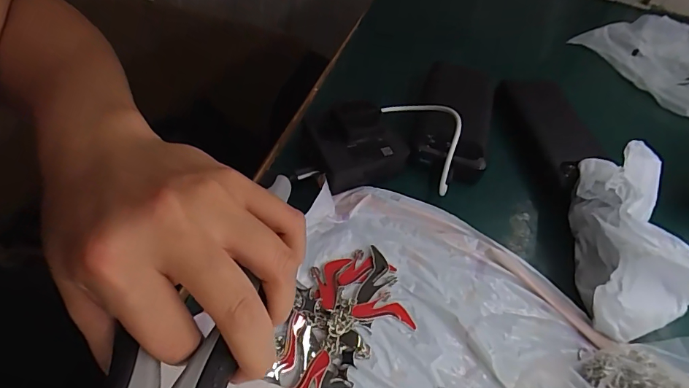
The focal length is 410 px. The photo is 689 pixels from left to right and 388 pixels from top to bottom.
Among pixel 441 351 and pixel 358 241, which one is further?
pixel 358 241

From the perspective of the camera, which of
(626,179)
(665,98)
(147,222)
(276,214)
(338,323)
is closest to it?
(147,222)

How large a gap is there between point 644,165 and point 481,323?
7.12 inches

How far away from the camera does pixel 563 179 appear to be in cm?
38.3

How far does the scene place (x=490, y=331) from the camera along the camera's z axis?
30.5 cm

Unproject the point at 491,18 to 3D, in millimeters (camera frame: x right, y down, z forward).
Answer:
(283, -338, 798)

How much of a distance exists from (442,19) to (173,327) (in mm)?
818

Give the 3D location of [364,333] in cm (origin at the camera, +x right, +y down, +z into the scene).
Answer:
(1.4, 9.7, 29.1)

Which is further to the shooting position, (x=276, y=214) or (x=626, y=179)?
(x=626, y=179)

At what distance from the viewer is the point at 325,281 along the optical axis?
308 millimetres

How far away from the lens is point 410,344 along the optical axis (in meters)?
0.29

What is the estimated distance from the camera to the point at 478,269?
1.086ft

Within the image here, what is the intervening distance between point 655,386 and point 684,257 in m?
0.08

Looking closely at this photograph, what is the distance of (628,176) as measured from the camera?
0.33m

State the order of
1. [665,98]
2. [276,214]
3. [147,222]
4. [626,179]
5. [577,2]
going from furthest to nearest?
[577,2]
[665,98]
[626,179]
[276,214]
[147,222]

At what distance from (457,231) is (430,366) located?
0.11 metres

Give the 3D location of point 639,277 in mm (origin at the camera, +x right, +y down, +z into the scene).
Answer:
(206, 58, 295)

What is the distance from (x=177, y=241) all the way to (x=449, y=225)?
0.25 metres

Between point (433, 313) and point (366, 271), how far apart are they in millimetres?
57

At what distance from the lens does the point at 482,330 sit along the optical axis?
0.30 meters

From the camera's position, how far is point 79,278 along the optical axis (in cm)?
14.1

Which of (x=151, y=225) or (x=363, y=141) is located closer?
(x=151, y=225)

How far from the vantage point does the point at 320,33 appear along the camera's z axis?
1.16m
